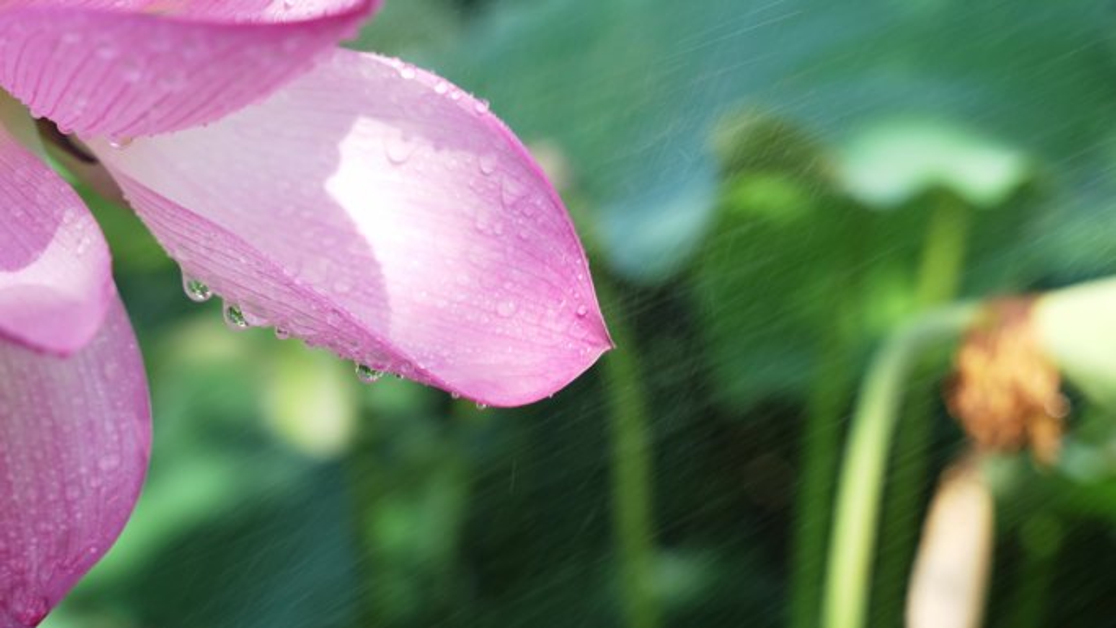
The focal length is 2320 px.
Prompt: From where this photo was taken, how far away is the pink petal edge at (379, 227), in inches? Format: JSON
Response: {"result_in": 14.8}

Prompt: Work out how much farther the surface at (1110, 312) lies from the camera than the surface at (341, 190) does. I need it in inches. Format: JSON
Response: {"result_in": 5.0}

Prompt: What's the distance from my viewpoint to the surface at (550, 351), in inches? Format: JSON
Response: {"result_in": 14.7}

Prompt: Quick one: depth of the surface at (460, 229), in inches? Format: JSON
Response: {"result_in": 14.9}

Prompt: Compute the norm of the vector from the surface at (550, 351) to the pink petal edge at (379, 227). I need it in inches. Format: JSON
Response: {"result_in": 1.4}

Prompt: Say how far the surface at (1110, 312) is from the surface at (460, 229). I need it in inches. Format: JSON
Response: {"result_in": 7.3}

